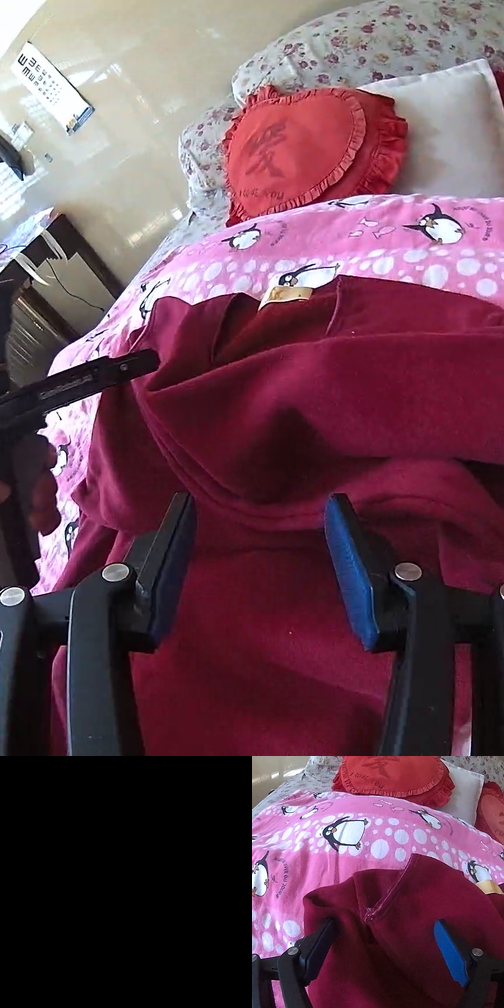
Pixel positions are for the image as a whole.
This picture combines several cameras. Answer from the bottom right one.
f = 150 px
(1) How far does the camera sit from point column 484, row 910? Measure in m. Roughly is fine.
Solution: roughly 0.12 metres
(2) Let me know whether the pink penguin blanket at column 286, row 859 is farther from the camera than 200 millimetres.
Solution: no
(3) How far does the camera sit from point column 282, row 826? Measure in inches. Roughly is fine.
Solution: roughly 9 inches
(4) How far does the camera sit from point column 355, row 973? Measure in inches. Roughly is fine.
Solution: roughly 4 inches
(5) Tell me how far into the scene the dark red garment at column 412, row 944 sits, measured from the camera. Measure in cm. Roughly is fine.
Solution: roughly 11 centimetres
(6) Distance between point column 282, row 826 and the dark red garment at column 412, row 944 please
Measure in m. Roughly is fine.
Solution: roughly 0.28 metres
